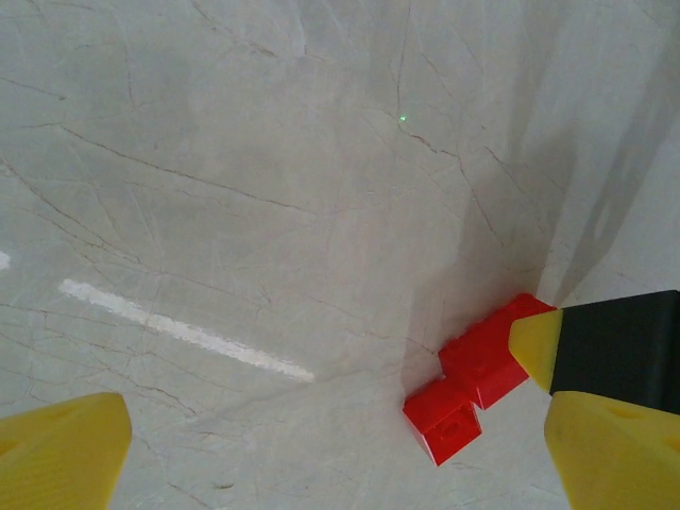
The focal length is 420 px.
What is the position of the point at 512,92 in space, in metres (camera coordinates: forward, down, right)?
(0.187, -0.074, 0.081)

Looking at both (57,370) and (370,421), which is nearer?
(57,370)

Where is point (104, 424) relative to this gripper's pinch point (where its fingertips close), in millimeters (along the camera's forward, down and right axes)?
(-9, -1, -48)

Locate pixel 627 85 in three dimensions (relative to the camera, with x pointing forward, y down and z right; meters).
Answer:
(0.214, -0.089, 0.152)

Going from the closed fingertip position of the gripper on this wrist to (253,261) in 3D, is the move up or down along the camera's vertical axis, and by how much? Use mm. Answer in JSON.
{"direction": "up", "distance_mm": 33}

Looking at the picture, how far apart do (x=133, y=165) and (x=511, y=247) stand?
0.600 feet

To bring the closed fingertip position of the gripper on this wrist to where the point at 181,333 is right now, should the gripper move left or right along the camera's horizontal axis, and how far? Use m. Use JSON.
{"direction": "left", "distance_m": 0.061}

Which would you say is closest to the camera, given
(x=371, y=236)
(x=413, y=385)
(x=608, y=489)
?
(x=608, y=489)

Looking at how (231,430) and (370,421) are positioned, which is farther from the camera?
(370,421)

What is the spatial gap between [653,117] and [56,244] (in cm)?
29.6

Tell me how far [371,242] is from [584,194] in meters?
0.134

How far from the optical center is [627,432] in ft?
0.226

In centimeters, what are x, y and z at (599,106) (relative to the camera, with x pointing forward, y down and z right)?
(21.2, -7.7, 13.6)

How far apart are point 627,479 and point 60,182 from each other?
160 mm

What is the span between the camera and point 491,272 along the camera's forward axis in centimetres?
22.1

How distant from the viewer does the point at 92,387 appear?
15.7cm

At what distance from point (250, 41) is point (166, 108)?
36 mm

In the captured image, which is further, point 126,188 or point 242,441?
point 242,441

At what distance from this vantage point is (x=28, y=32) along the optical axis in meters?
0.115

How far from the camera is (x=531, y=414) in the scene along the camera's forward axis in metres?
0.285

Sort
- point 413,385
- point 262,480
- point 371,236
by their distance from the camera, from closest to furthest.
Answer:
point 371,236 < point 262,480 < point 413,385

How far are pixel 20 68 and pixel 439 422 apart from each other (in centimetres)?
21.6

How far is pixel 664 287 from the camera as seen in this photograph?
0.298m

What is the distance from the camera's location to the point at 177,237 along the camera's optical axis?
15.0 cm

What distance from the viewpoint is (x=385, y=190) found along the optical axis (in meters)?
0.178

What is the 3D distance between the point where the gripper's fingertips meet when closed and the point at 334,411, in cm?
12.5

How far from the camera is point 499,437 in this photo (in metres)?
0.279
